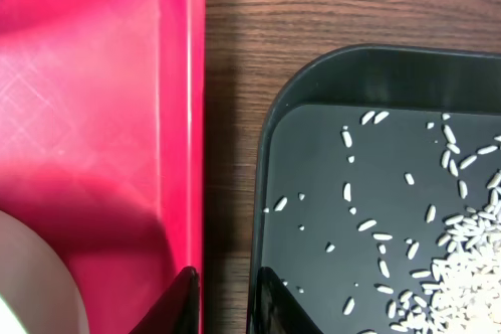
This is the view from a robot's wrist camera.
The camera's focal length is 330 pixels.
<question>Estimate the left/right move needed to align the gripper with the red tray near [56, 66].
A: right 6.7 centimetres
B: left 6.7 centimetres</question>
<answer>B</answer>
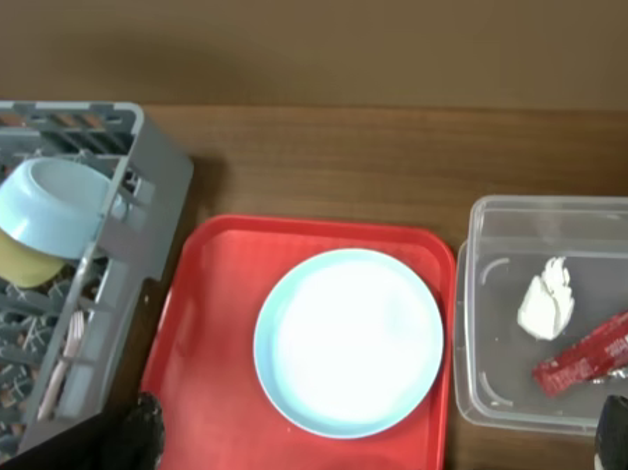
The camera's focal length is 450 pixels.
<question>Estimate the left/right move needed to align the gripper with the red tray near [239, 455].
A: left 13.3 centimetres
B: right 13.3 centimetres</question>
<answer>A</answer>
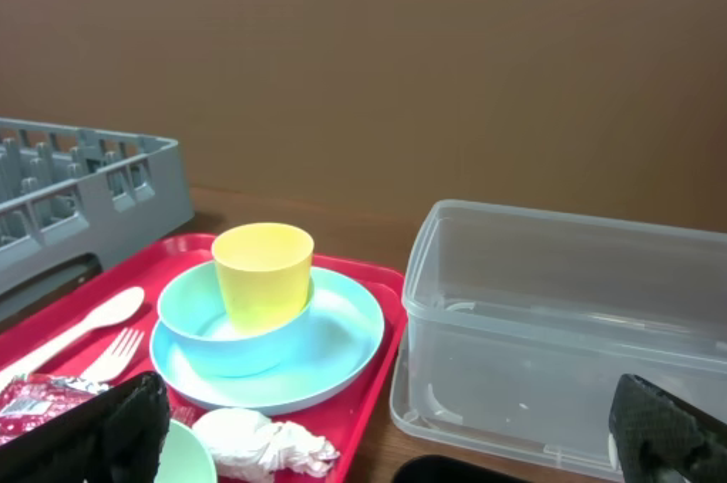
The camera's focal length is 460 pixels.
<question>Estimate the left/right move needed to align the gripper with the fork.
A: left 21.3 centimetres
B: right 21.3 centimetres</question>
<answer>A</answer>
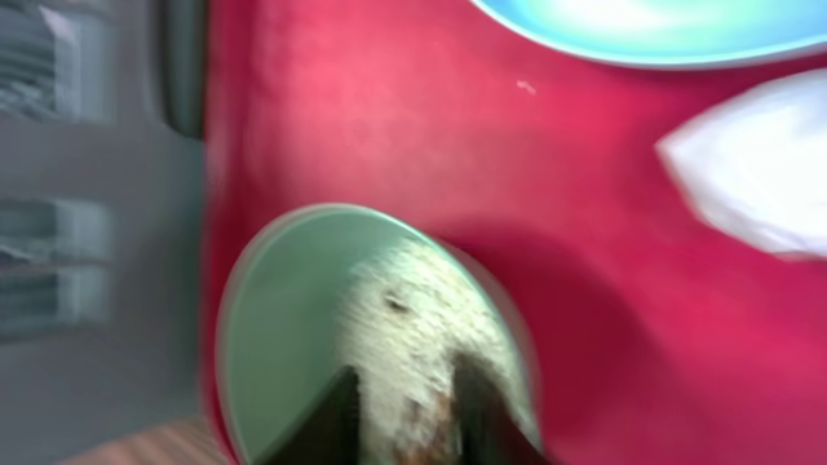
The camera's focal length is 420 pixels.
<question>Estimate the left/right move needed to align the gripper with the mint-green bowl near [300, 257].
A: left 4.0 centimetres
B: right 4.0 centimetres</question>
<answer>A</answer>
